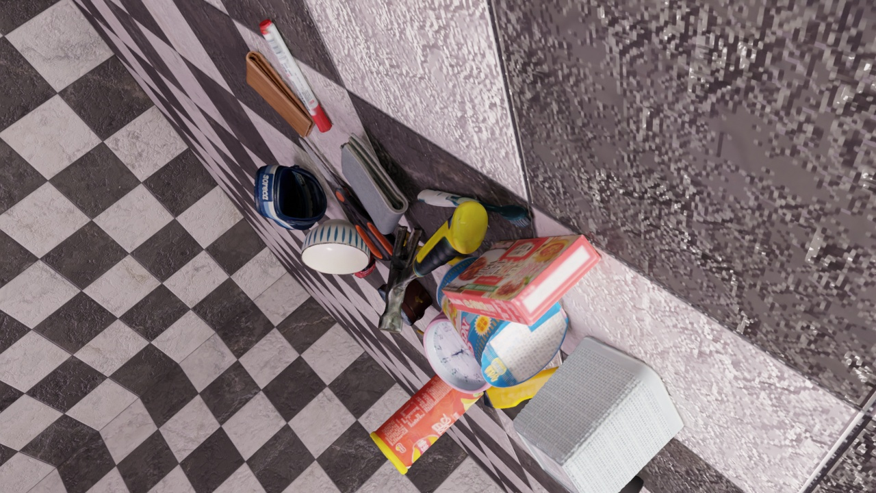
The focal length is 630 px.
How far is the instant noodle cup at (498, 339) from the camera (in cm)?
61.7
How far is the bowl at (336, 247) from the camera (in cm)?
107.8
